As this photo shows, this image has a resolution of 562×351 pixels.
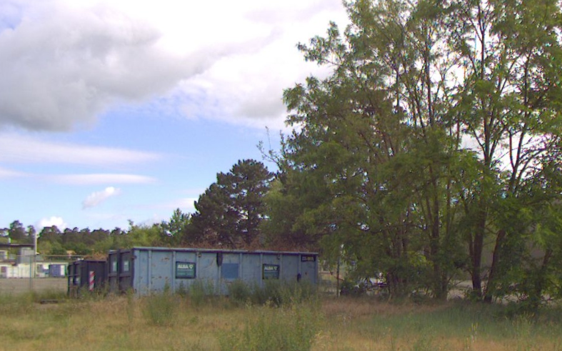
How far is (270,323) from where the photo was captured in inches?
373

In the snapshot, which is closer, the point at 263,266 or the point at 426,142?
the point at 426,142

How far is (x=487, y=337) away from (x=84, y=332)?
7591 mm

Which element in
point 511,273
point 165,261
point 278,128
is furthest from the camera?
point 278,128

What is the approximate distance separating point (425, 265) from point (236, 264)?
6164 mm

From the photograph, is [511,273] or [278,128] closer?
[511,273]

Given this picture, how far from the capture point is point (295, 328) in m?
9.79

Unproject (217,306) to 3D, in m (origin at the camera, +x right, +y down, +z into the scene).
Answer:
(-1.75, 3.46, 16.77)

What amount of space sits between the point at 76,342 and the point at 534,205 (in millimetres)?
9629

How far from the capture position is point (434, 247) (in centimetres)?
1548

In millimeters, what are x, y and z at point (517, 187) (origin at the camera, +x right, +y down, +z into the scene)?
(5370, 263, 13767)

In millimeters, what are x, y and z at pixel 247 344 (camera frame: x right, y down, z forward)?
(-503, 2396, 8925)

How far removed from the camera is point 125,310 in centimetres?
1510

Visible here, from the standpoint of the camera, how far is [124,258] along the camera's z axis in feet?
59.8

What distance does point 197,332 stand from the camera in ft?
35.2

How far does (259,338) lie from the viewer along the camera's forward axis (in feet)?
28.8

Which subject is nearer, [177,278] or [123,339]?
[123,339]

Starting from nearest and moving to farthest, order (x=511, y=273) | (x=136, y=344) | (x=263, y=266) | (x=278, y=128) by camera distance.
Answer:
(x=136, y=344) < (x=511, y=273) < (x=263, y=266) < (x=278, y=128)

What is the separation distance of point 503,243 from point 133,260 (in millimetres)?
10290

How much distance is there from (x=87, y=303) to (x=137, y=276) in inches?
106

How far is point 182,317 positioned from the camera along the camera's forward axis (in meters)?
14.0

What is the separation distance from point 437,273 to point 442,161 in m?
3.12

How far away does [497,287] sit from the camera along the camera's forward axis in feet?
46.3
